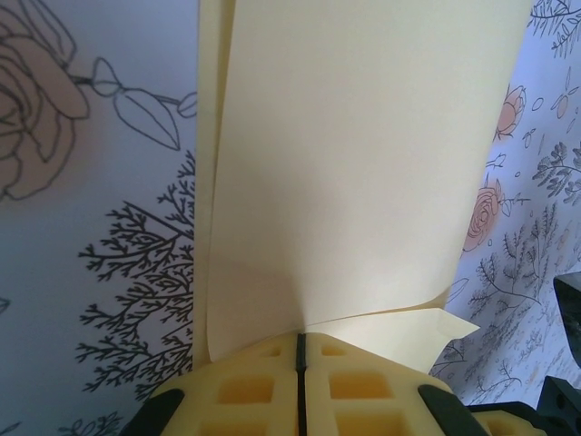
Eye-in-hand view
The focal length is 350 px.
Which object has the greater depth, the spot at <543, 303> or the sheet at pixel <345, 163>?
The spot at <543, 303>
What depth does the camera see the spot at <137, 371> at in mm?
Roughly 69 mm
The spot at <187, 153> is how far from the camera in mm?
Roughly 61 mm
